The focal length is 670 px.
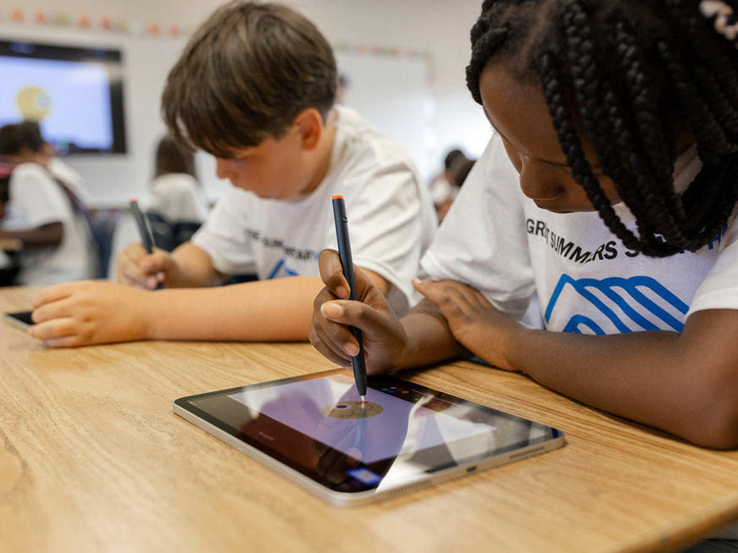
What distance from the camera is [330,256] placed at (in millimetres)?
607

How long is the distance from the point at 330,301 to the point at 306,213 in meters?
0.61

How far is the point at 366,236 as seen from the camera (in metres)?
0.96

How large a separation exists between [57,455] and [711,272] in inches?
20.0

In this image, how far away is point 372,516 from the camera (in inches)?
14.4

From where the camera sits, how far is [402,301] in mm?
980

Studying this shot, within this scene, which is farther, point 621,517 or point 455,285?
point 455,285

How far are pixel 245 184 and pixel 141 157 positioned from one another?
10.9 ft

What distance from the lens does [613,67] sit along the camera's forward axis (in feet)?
1.46

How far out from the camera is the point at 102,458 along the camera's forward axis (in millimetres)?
456

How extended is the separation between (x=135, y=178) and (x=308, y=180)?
10.9ft

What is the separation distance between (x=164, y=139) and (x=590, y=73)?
3.06m

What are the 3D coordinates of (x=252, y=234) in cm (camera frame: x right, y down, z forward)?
(-23, -8, 134)

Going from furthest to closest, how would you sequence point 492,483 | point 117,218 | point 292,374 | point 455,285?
point 117,218 > point 455,285 > point 292,374 > point 492,483

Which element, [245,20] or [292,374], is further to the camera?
[245,20]

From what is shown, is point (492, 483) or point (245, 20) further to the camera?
point (245, 20)

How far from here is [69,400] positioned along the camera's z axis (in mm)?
602

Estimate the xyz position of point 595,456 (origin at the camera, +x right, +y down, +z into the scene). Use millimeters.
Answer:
(154, 122, 454)

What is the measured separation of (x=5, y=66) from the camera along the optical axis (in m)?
3.71

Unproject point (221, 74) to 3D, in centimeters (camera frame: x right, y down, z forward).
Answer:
(-22, -29, 98)

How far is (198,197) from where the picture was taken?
3.18 m

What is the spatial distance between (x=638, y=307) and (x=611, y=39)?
0.32 m

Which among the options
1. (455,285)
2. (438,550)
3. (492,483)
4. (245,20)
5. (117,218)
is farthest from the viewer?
(117,218)
